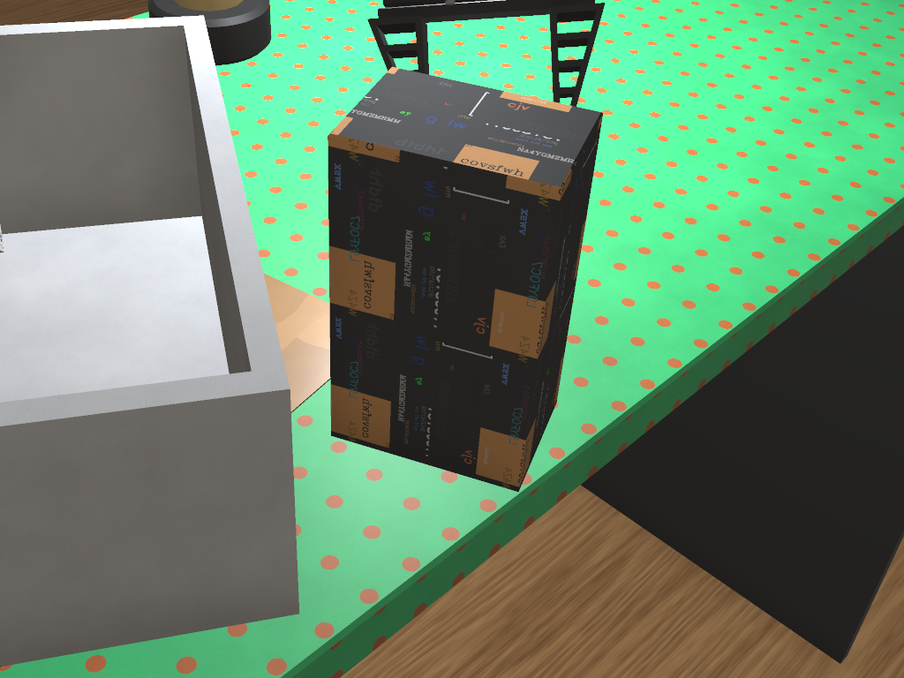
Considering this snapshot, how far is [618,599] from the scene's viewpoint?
1.603 meters

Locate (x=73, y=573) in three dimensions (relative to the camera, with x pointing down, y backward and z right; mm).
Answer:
(83, -400, -134)

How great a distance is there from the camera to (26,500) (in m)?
0.372

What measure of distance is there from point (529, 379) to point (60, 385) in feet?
0.758

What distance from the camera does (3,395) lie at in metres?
0.530

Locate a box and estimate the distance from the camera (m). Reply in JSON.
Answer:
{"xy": [454, 269], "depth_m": 0.443}

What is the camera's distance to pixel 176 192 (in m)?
0.642

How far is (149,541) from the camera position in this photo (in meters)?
0.400

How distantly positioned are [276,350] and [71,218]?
302 millimetres

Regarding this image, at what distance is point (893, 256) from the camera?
3.992 feet

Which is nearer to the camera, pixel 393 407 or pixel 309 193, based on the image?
pixel 393 407

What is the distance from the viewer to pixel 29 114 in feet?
1.938

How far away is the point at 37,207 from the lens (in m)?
0.626

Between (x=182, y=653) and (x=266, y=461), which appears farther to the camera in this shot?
(x=182, y=653)

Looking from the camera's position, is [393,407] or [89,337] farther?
[89,337]

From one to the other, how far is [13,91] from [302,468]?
0.255m

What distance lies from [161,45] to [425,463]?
0.857 ft

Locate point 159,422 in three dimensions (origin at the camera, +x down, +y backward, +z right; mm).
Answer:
(27, -366, -95)
